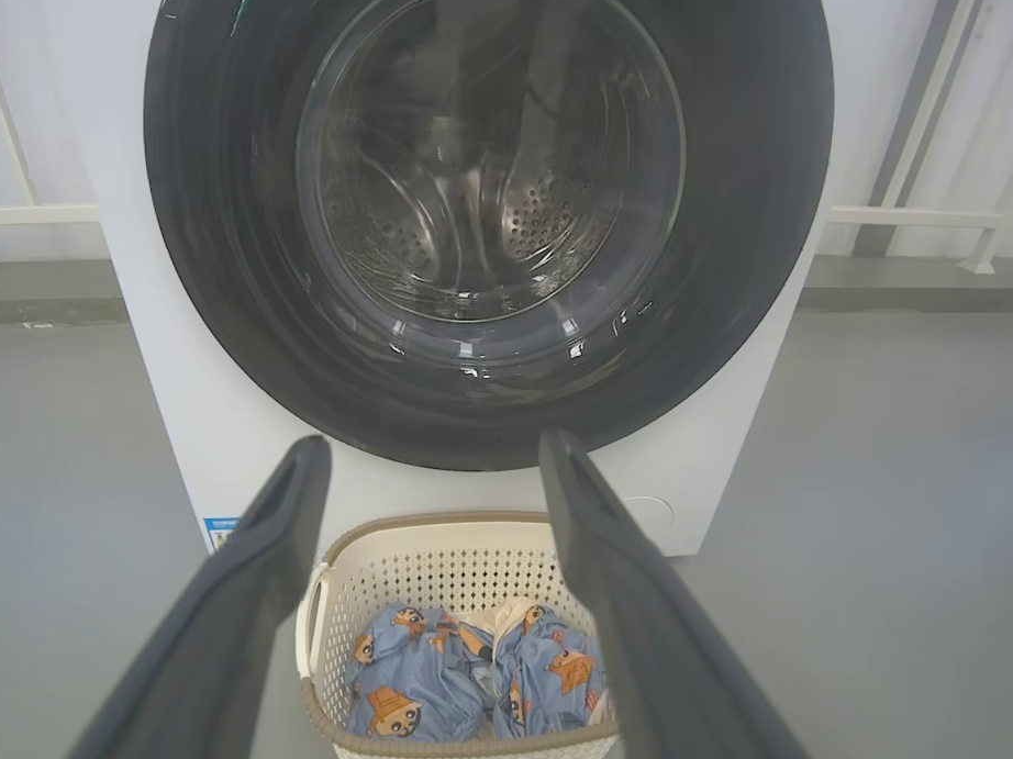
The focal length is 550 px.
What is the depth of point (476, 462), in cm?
51.0
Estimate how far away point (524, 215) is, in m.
0.483
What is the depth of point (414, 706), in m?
0.463
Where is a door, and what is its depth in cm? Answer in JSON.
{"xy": [220, 244], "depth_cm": 39.7}
